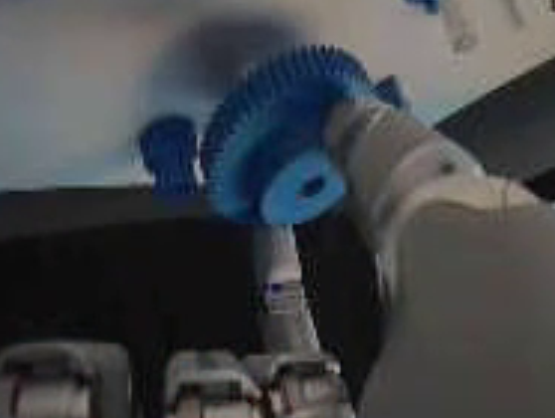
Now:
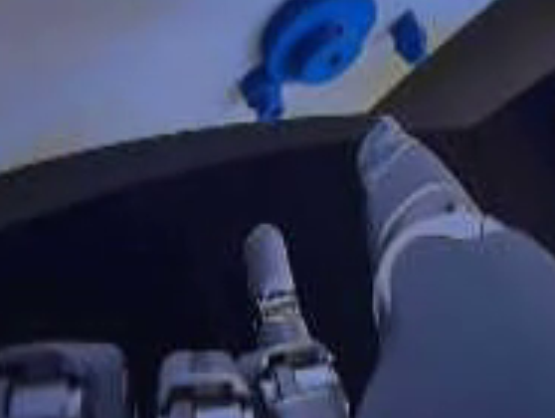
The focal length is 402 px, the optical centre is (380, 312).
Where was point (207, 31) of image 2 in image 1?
[66, 61]
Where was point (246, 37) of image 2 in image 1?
[134, 76]
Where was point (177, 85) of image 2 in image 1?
[40, 131]
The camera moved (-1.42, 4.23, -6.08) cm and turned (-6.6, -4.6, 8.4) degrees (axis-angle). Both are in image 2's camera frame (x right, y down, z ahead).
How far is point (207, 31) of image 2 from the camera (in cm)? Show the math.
Same point in image 1: (66, 61)
Lens distortion: too large to triangulate
Depth by eye ≈ 14.2 cm
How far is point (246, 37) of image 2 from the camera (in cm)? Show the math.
Same point in image 1: (134, 76)
Lens distortion: too large to triangulate
Depth by eye ≈ 16.2 cm
